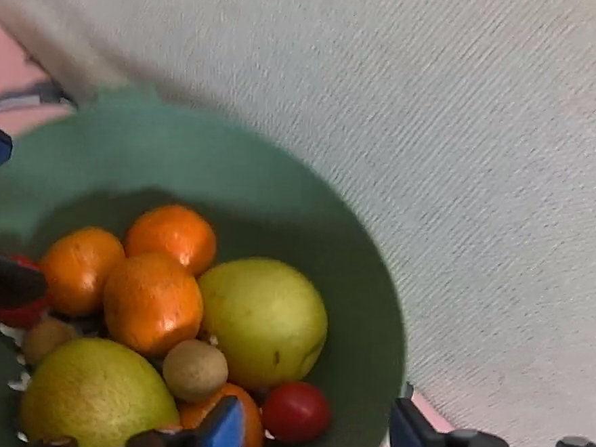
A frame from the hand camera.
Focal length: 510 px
Input: To slide the small pale round fruit at x=195, y=369 horizontally in the image until it touches the red cherry tomato-like fruit at x=296, y=414, which way does the small pale round fruit at x=195, y=369 move, left or right?
Output: right
Input: If the aim is to nudge the small pale round fruit at x=195, y=369 so it ends up further from the red cherry tomato-like fruit at x=296, y=414, should the gripper contact the small pale round fruit at x=195, y=369 on its left or right side from the camera's perspective?
Output: right
